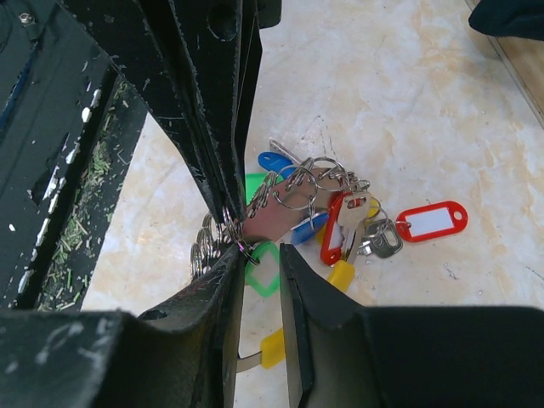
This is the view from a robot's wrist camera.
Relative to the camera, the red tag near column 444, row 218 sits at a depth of 0.22 m.
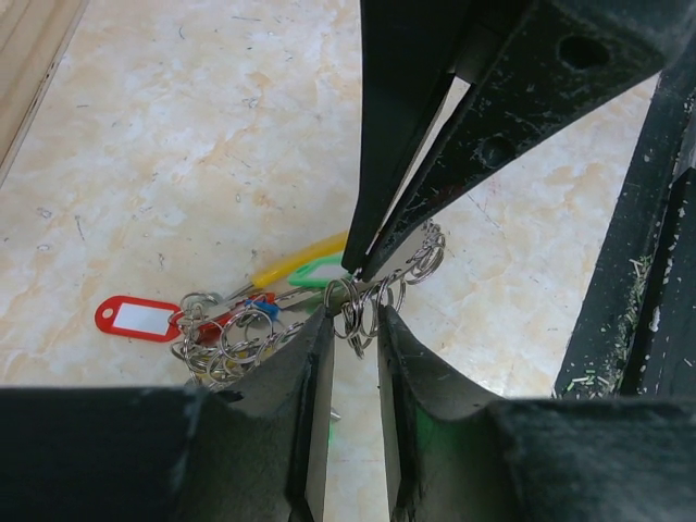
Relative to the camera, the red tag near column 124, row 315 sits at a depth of 0.23 m.
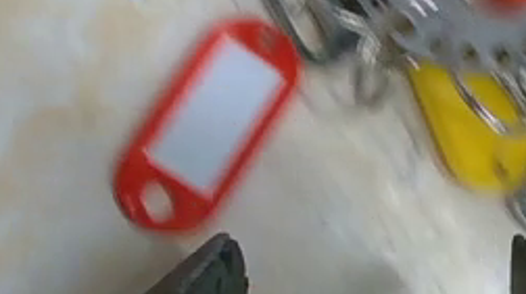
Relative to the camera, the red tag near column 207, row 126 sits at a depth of 0.17 m.
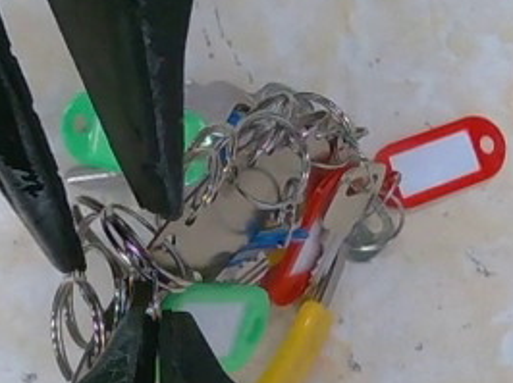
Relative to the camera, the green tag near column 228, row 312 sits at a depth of 0.17 m.
